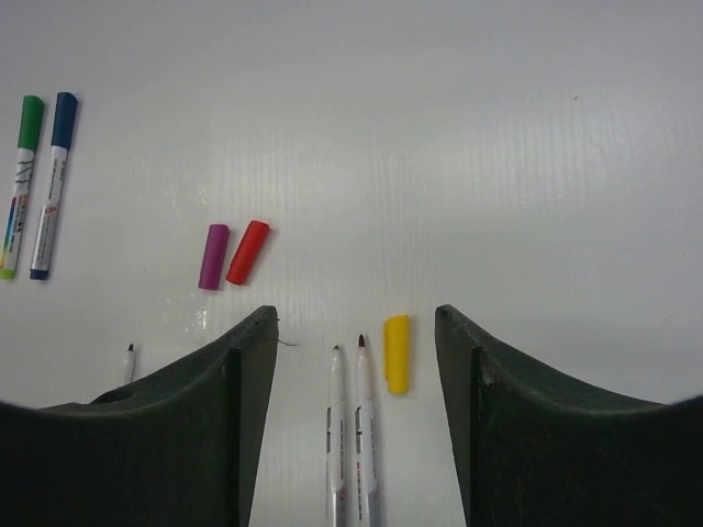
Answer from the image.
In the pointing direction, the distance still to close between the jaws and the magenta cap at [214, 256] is 0.093 metres.
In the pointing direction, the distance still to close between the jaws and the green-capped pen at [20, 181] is 0.173 metres.
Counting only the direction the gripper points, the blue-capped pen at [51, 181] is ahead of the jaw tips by 0.165 metres.
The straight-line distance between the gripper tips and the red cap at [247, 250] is 0.133 metres.
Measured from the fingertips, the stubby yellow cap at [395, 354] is 0.088 metres away.
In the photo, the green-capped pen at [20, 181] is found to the left of the gripper.
